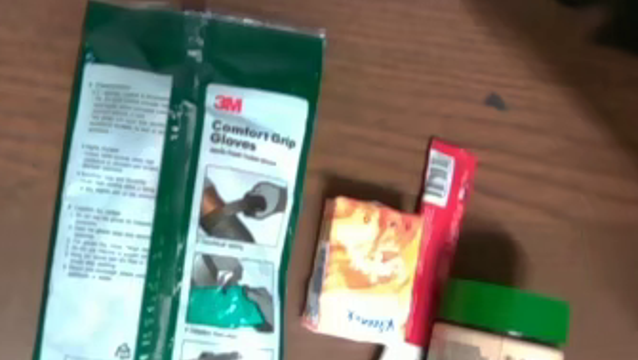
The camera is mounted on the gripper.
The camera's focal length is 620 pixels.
Depth check: is the spot at pixel 511,180 in front of the spot at pixel 168,80 from the camera's point of view?
nope

How far away from the viewer does the spot at pixel 237,296 sit? (in centimeters)
~33.0 cm

Identify whichever of the spot at pixel 147,246 and the spot at pixel 389,178 lies farther from the camera.
the spot at pixel 389,178

camera to the spot at pixel 166,25 distance pls
(in centimeters)
~34.7 cm

depth from camera for the spot at pixel 437,261
(in centimeters)
~37.7 cm

